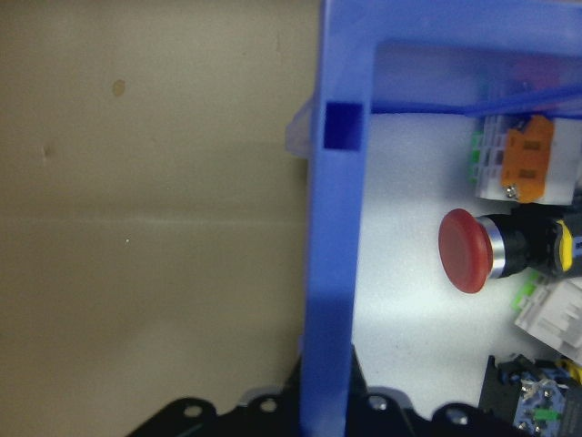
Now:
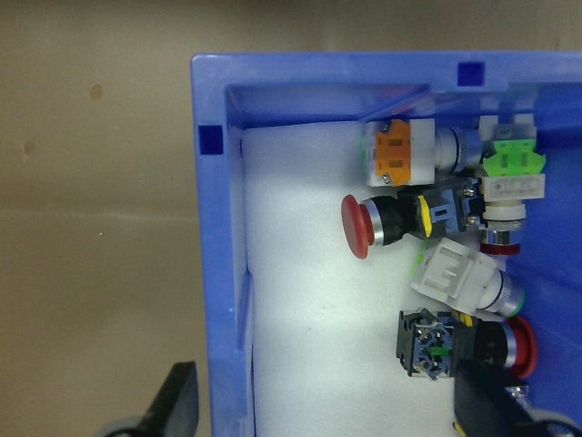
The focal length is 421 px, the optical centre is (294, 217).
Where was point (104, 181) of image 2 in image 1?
[128, 186]
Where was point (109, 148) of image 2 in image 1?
[133, 150]
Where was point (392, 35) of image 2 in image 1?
hidden
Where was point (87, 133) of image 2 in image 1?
[110, 133]
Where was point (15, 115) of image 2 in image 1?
[31, 116]
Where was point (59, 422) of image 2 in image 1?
out of view
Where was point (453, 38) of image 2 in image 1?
hidden
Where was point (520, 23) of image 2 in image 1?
out of view
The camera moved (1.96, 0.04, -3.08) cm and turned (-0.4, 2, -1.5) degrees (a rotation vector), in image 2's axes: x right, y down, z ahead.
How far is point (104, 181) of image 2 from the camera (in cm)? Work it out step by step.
Match in image 1: (128, 186)
Lens distortion: small
Corrected for the turn = (128, 186) rotated by (0.4, -2, 1.5) degrees = (112, 178)
Shift in x = 112 - 104 = 8 px, too small to triangulate
Estimated depth: about 30.7 cm
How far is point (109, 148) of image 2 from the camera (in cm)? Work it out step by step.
Match in image 1: (133, 150)
Lens distortion: small
Corrected for the turn = (133, 150) rotated by (0.4, -2, 1.5) degrees = (118, 142)
Shift in x = 118 - 109 = 9 px, too small to triangulate
Estimated depth: about 30.5 cm
